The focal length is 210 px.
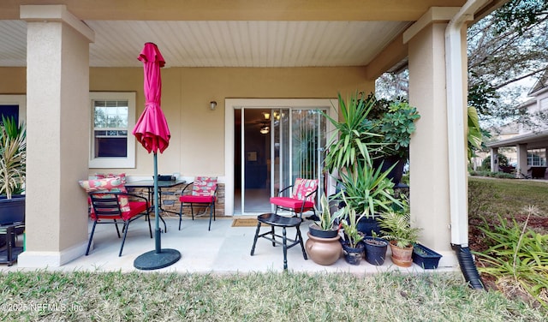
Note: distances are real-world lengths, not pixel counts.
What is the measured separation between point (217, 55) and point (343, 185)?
3209 millimetres

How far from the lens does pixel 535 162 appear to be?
1405 cm

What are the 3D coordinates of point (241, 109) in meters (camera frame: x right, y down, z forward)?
(-0.73, -1.14, 4.54)

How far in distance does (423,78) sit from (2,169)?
199 inches

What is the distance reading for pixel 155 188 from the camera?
2375mm

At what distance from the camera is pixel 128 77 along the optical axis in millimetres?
4266

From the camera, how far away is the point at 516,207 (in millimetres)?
4371

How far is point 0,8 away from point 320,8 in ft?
11.7

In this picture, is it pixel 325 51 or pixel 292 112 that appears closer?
pixel 325 51

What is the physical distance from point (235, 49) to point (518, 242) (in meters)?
4.49

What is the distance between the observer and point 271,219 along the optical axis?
8.12 feet

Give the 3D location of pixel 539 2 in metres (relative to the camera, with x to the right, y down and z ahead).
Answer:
(3.97, -2.38, 3.09)

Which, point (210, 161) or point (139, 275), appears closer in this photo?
point (139, 275)

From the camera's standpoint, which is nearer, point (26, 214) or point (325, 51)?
point (26, 214)

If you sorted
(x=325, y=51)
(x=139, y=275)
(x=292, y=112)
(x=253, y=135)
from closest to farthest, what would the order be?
(x=139, y=275) < (x=325, y=51) < (x=292, y=112) < (x=253, y=135)

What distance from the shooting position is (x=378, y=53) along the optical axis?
3752 mm

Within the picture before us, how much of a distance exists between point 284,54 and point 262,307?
12.5 ft

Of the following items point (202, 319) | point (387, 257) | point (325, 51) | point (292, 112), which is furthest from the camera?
point (292, 112)

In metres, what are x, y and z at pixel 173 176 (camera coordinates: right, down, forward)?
(-2.00, 0.31, 4.09)

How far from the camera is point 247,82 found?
14.1 feet

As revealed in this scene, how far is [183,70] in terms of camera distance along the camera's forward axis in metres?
4.30

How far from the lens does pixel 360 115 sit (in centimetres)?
282

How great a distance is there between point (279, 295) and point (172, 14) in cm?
319
